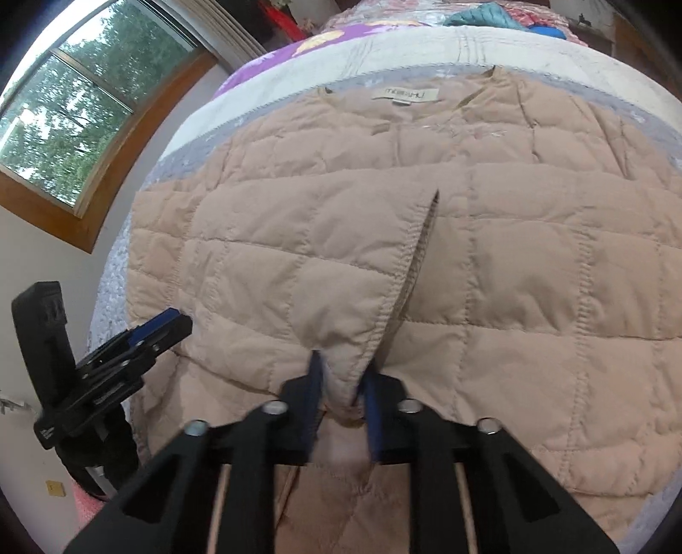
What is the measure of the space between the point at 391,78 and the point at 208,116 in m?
0.48

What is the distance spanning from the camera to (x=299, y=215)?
14.2 centimetres

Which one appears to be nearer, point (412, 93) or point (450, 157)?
point (450, 157)

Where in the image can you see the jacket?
(426, 264)

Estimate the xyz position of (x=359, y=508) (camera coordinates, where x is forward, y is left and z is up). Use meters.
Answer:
(0.102, -0.009, -0.116)

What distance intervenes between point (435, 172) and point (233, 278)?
14.4 cm

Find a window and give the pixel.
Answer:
(64, 106)

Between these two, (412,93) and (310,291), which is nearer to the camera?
(310,291)

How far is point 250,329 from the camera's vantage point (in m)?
0.15

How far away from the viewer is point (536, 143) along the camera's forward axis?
0.378ft

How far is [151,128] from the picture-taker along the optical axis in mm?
960

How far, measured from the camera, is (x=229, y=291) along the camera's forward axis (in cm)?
15.8

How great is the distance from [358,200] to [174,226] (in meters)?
0.20

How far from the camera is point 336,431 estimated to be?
0.12 metres

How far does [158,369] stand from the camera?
0.20m

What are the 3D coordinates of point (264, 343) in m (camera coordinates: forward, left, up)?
(0.138, 0.043, -0.030)

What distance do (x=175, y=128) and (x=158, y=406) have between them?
5.289ft

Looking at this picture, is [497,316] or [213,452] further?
[497,316]

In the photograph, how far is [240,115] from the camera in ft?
1.12
